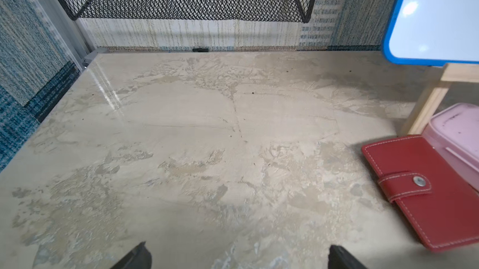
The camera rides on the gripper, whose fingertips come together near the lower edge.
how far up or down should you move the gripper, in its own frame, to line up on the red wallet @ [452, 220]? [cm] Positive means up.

-3.5

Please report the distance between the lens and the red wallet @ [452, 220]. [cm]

16.0

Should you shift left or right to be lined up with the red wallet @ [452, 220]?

right

